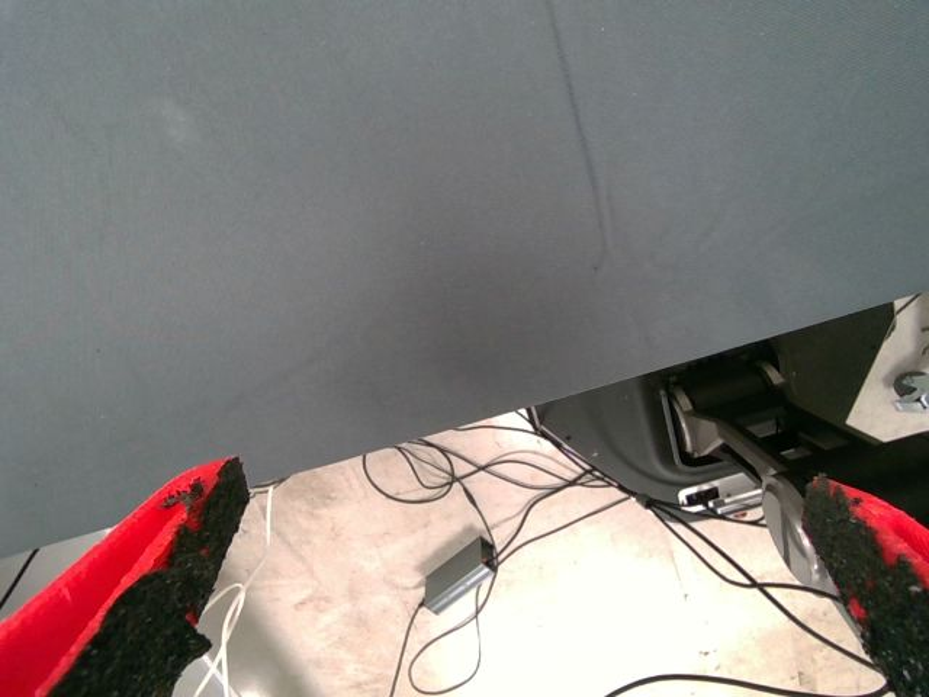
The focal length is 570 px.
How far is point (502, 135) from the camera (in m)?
0.263
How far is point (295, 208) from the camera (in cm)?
27.3
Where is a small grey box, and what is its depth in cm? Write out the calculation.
Location: (472, 565)
Edges: (424, 602), (492, 550)
Span in the image = sqrt((492 - 424)^2 + (602 - 550)^2) = 86 px
Physical span: about 26.0 cm
Depth = focal length * physical span / span in the image = 570 * 26.0 / 86 = 172.3 cm
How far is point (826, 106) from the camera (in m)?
0.263
